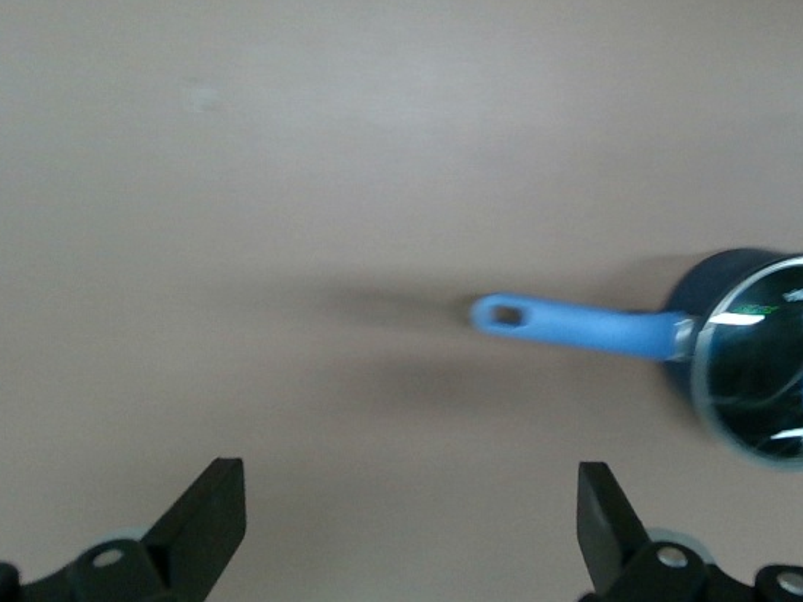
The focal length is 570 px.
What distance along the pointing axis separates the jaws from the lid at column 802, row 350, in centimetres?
It's 25.4 cm.
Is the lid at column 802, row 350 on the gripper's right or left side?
Right, as far as I can tell.
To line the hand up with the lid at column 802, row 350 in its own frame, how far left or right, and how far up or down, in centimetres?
It's 27.4 cm to the right and 2.9 cm down.
